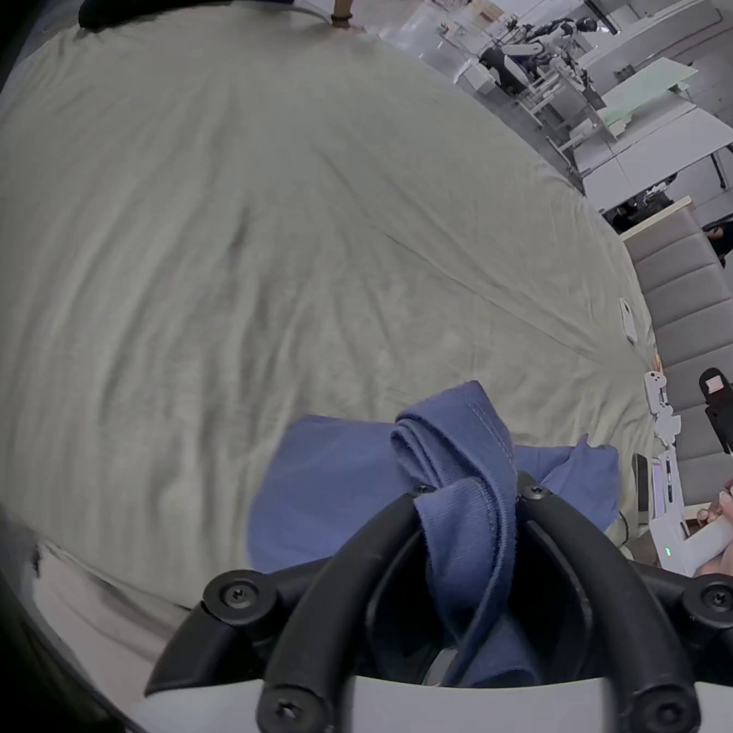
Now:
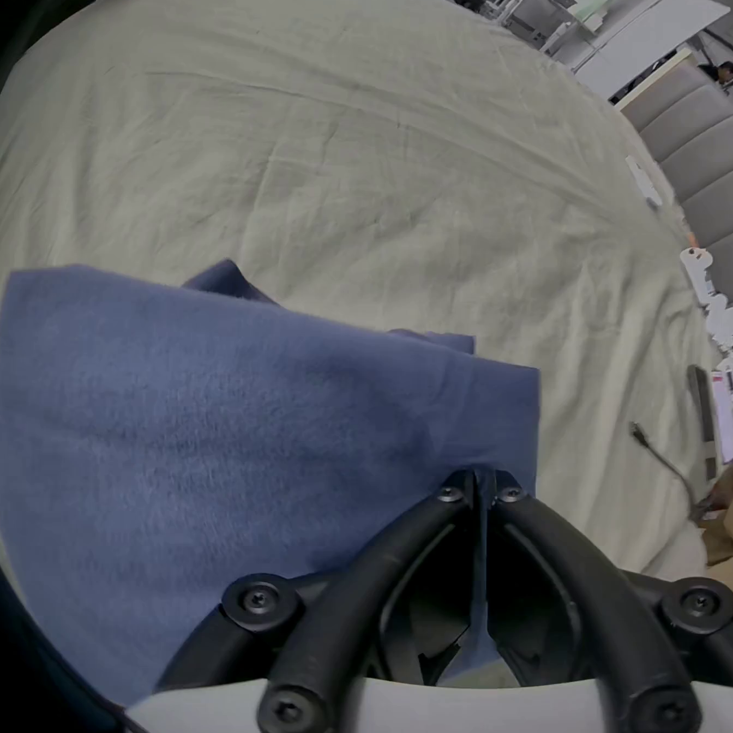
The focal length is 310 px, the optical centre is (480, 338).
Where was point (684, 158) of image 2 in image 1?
[667, 293]
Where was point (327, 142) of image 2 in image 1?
[472, 328]
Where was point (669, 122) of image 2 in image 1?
[661, 261]
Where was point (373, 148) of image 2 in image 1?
[491, 332]
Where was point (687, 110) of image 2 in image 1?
[677, 254]
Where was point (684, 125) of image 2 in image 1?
[673, 264]
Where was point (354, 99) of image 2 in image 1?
[479, 289]
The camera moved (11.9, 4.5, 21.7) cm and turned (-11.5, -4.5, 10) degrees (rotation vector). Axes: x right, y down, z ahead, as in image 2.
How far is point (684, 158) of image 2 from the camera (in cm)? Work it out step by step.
Match in image 1: (667, 293)
Lens distortion: too large to triangulate
Depth by eye ~ 68.3 cm
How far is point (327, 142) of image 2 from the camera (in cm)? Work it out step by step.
Match in image 1: (472, 328)
Lens distortion: too large to triangulate
Depth by eye ~ 17.2 cm
